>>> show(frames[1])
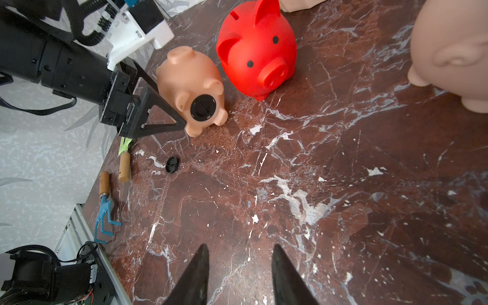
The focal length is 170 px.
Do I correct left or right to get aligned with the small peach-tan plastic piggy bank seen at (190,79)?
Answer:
left
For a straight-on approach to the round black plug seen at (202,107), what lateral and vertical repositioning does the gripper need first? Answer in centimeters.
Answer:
6.1 left and 2.6 up
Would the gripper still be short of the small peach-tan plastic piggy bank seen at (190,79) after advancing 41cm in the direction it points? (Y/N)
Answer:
N
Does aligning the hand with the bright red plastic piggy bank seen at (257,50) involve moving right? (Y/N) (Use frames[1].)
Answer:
Y
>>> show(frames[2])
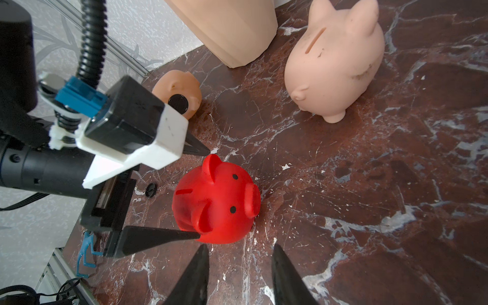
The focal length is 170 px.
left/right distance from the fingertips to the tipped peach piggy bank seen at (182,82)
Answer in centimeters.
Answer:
12.9 left
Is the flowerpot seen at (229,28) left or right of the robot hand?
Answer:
left
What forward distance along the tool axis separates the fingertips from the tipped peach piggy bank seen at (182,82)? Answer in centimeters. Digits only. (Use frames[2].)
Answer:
34.5
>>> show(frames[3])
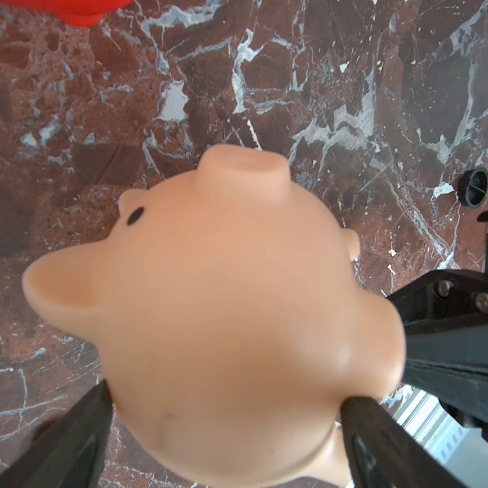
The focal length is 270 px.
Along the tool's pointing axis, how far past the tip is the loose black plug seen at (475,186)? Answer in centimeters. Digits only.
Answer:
18.6
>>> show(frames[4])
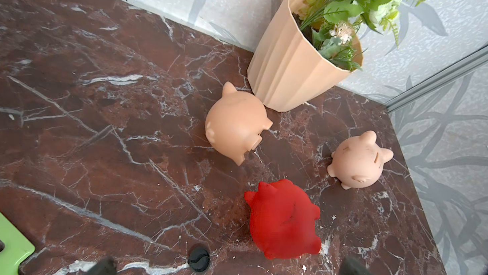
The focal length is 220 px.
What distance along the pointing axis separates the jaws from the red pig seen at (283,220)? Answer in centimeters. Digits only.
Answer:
18.5
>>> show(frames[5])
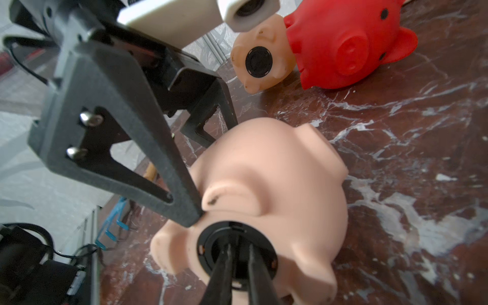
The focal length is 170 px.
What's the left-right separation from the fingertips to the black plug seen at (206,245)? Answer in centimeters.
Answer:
1.8 left
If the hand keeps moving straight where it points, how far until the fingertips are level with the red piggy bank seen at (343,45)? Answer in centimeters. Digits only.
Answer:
12.3
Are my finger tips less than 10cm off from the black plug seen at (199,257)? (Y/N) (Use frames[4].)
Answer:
N
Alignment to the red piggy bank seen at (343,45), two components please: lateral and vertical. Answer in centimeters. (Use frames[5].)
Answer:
9.7 right and 10.1 up
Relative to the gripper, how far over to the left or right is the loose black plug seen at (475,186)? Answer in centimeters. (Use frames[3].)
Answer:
23.3 right
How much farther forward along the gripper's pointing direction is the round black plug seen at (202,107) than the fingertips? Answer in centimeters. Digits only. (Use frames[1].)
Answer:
21.9
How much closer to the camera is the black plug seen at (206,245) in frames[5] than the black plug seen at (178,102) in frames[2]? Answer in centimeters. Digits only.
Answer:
29.6
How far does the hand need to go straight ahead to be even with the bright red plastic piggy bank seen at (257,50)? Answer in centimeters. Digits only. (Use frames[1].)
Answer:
16.5
